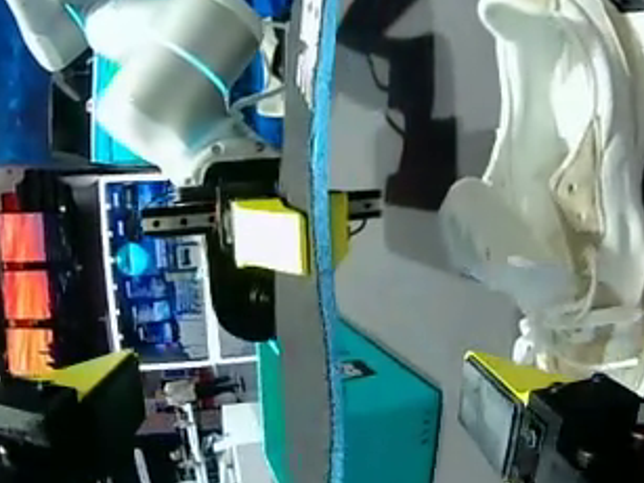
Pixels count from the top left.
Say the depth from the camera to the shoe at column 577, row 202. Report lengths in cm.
18.3 cm.
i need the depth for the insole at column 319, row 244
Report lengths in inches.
5.7 in.
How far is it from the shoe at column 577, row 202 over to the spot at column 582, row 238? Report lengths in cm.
1.9 cm.
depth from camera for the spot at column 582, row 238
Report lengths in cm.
19.0 cm.
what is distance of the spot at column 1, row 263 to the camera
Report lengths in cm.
470.8 cm.
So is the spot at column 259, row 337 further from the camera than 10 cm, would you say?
Yes.
